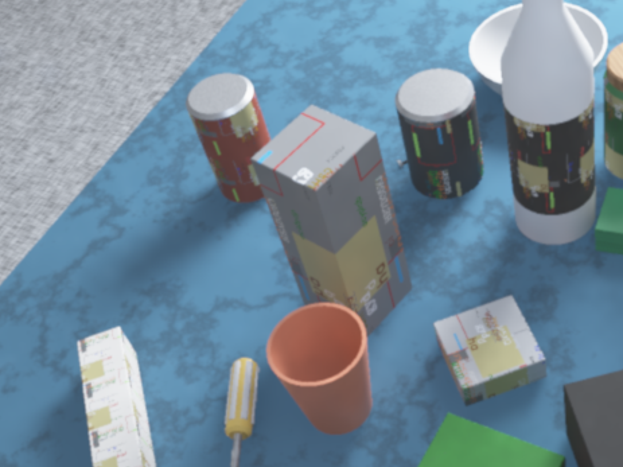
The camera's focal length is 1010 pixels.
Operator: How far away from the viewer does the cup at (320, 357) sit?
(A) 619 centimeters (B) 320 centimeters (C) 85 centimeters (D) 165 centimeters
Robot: C
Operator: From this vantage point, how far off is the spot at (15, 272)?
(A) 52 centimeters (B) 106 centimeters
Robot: B
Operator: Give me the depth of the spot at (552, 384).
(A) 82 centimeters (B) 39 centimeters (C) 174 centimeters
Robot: A
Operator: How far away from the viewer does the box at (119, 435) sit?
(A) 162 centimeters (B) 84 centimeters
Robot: B
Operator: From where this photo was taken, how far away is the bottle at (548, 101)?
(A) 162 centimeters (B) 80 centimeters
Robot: B
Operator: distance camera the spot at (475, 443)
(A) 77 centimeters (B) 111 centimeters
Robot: A
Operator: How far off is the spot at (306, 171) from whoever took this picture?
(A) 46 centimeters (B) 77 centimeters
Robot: B
